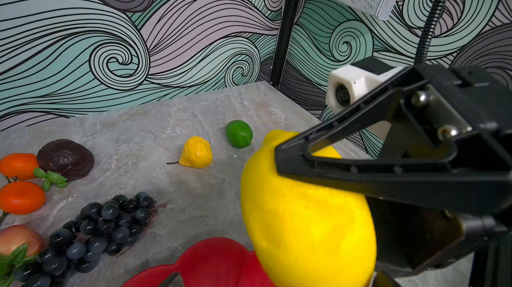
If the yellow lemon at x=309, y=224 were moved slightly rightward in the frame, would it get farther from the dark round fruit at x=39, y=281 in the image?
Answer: yes
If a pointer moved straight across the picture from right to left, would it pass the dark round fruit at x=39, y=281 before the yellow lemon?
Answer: no
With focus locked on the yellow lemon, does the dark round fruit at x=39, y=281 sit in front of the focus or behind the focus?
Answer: behind the focus
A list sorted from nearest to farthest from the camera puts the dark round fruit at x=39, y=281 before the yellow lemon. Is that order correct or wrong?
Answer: wrong
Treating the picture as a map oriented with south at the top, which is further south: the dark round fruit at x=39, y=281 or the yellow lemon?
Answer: the yellow lemon
